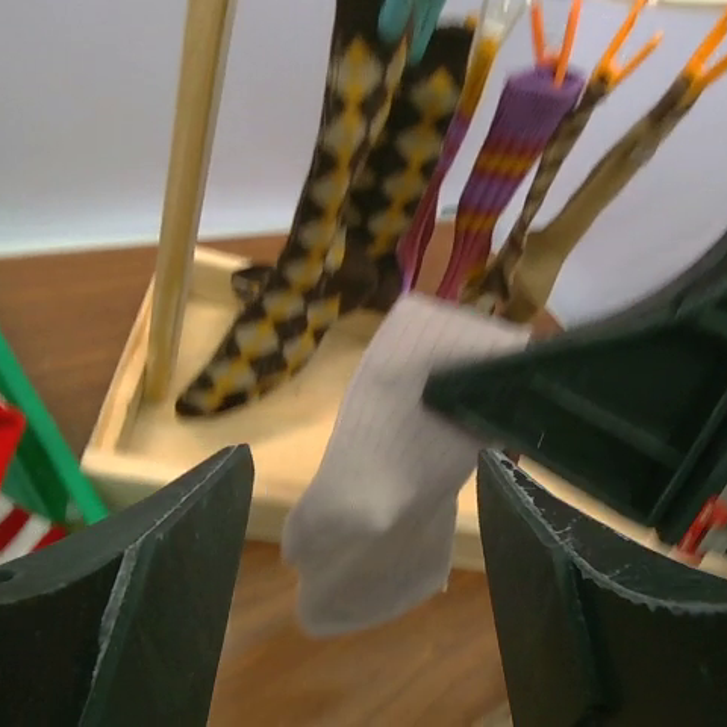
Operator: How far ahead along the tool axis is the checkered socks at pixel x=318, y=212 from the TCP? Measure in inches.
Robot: Looks like 7.7 inches.
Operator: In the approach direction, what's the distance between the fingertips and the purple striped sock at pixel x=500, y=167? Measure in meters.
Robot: Approx. 0.295 meters.
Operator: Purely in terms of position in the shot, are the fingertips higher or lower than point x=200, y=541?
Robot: In the shot, the fingertips appear higher than point x=200, y=541.
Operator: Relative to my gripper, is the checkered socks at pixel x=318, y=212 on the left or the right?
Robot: Left, no doubt.
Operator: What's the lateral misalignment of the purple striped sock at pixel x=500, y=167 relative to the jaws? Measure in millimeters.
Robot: It comes to 83 millimeters right.
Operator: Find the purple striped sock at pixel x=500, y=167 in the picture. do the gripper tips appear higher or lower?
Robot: In the picture, the gripper tips appear lower than the purple striped sock at pixel x=500, y=167.
